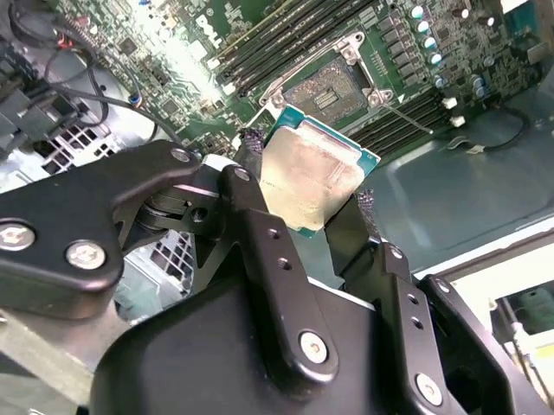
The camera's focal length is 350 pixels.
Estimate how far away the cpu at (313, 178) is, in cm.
15.0
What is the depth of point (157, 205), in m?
0.099
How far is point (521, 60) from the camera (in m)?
0.277
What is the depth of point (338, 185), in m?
0.144
